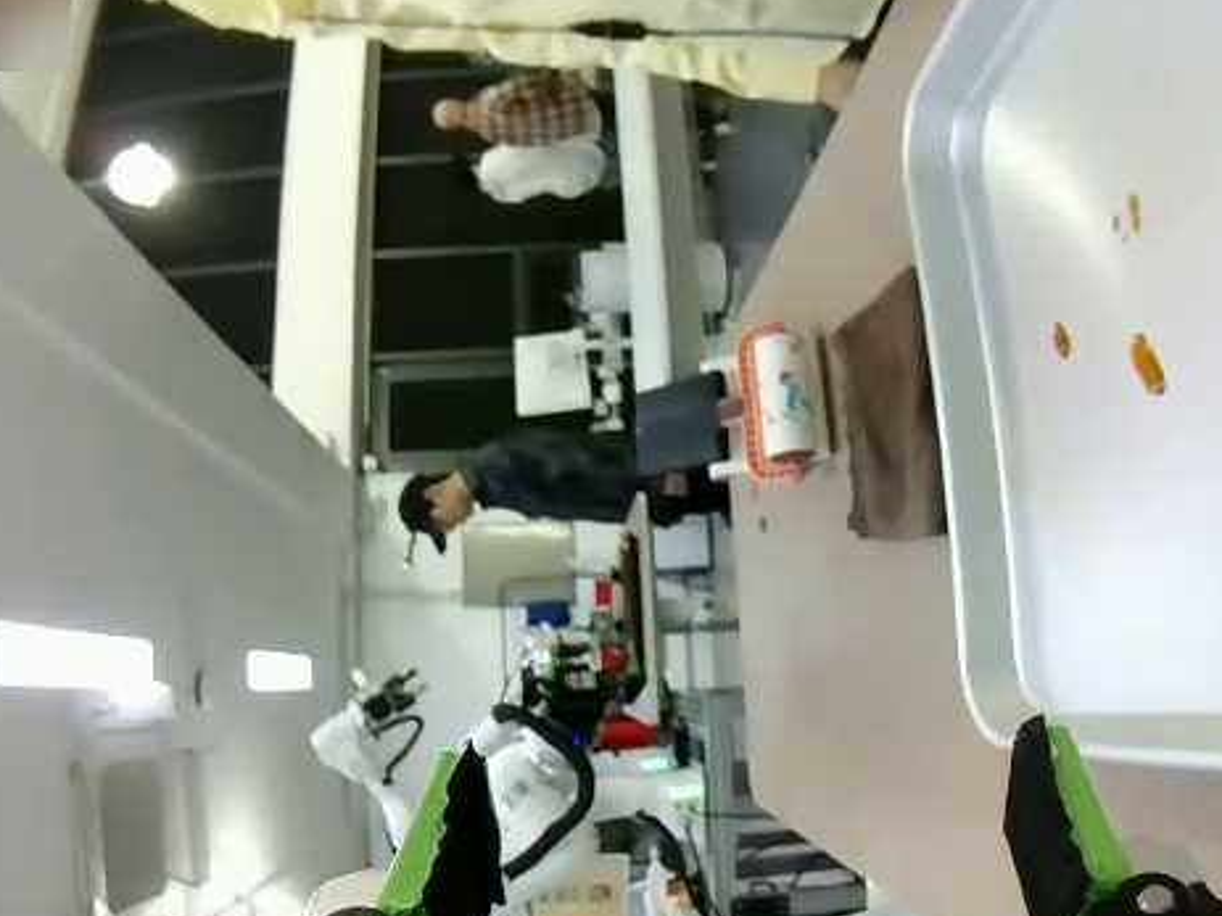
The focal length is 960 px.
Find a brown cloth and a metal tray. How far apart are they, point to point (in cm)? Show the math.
Brown cloth: at (880, 355), depth ≈ 61.8 cm
Metal tray: at (1181, 579), depth ≈ 30.8 cm
Difference across the image ≈ 12.1 cm
Depth difference = 61.8 − 30.8 = 31.0 cm
Distance = √(difference across the image² + depth difference²) = √(12.1² + 31.0²) = 33.3 cm
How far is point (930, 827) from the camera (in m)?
0.564
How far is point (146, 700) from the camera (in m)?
3.050
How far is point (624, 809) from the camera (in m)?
2.437
